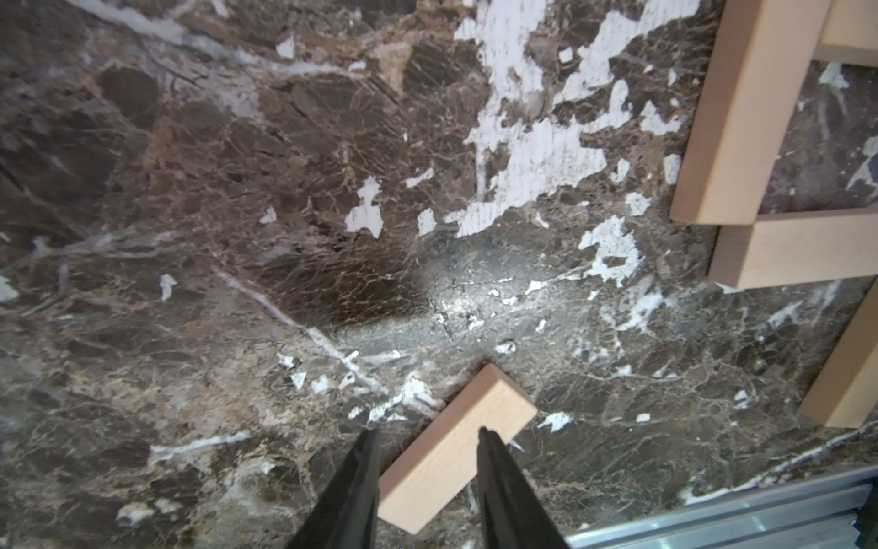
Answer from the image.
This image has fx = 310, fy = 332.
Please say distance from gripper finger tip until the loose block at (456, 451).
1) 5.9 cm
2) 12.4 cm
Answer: 1
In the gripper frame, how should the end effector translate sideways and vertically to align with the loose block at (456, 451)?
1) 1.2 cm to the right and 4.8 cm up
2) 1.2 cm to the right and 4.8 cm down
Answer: 2
